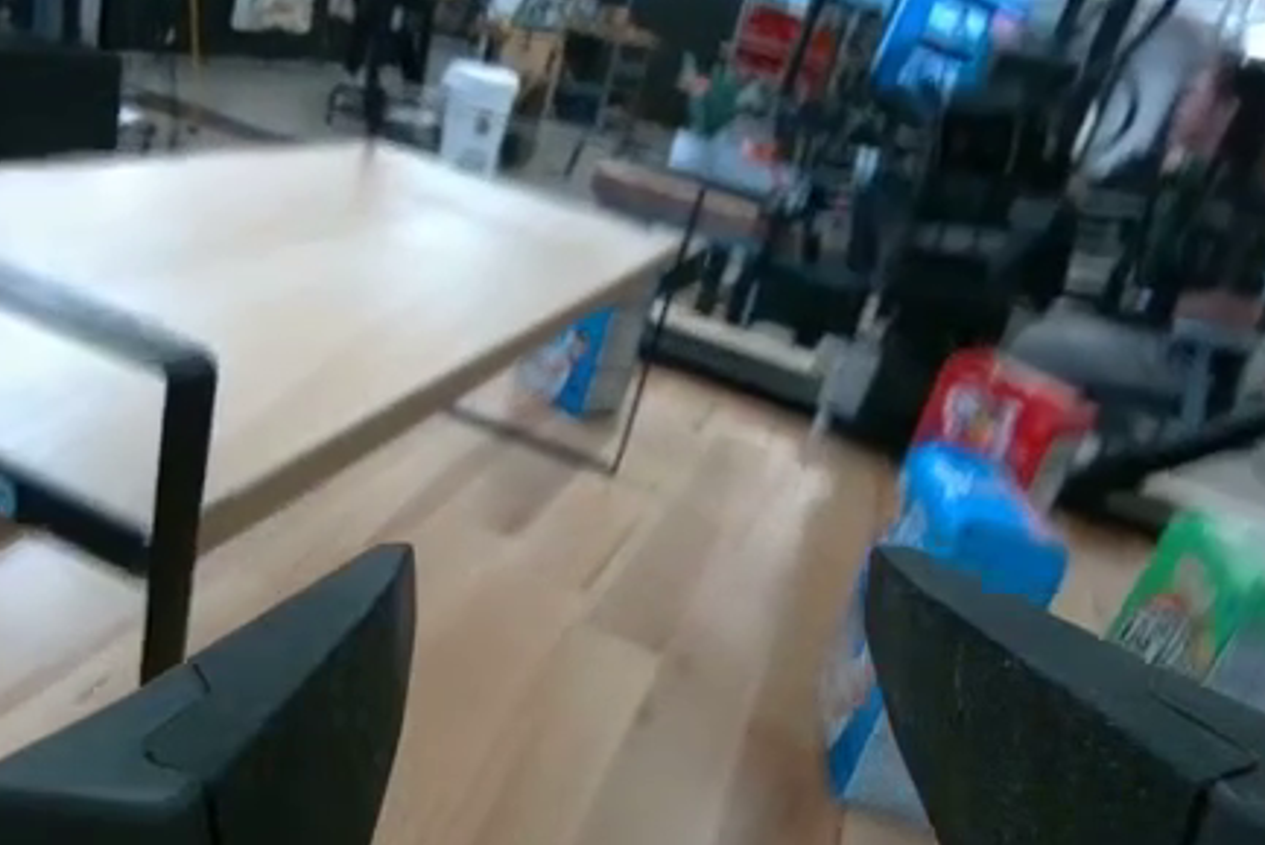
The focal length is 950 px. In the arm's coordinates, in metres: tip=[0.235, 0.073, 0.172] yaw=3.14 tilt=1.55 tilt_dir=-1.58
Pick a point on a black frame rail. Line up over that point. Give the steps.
Black frame rail: pixel (147, 551)
Going straight down, the gripper lands: below the picture
Error right in the picture ≈ -0.075 m
Error up in the picture ≈ 0.047 m
Picture right, in the arm's axes = (cos(yaw), sin(yaw)) = (cos(3.14), sin(3.14)) = (-1.000, 0.002)
Picture up, in the arm's axes = (-sin(yaw), cos(yaw)) = (-0.002, -1.000)
Move = error right × picture right + error up × picture up = -0.075 × (-1.000, 0.002) + 0.047 × (-0.002, -1.000) = (0.075, -0.047) m
New position = tip + move = (0.235, 0.073) + (0.075, -0.047) = (0.310, 0.026) m
Distance to move = √(0.075² + (-0.047)²) = 0.089 m
Already lined up (within 0.02 m)? 0.089 ≥ 0.02, so no
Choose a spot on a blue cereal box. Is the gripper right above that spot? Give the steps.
Blue cereal box: pixel (974, 521)
Going straight down, the gripper lands: below the picture
Error right in the picture ≈ 0.144 m
Error up in the picture ≈ 0.190 m
Picture right, in the arm's axes = (cos(yaw), sin(yaw)) = (cos(3.14), sin(3.14)) = (-1.000, 0.002)
Picture up, in the arm's axes = (-sin(yaw), cos(yaw)) = (-0.002, -1.000)
Move = error right × picture right + error up × picture up = 0.144 × (-1.000, 0.002) + 0.190 × (-0.002, -1.000) = (-0.144, -0.190) m
New position = tip + move = (0.235, 0.073) + (-0.144, -0.190) = (0.091, -0.117) m
Distance to move = √((-0.144)² + (-0.190)²) = 0.238 m
Lined up (within 0.02 m)? 0.238 ≥ 0.02, so no
